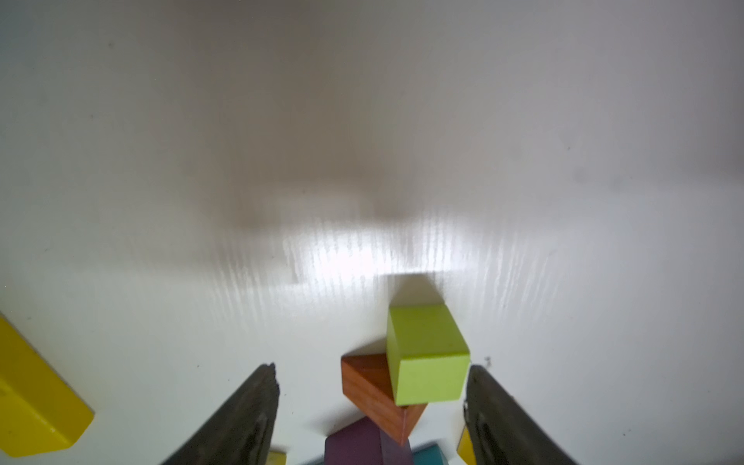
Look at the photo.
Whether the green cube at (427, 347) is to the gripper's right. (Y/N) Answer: Y
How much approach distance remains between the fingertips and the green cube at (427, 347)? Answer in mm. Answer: 14 mm more.
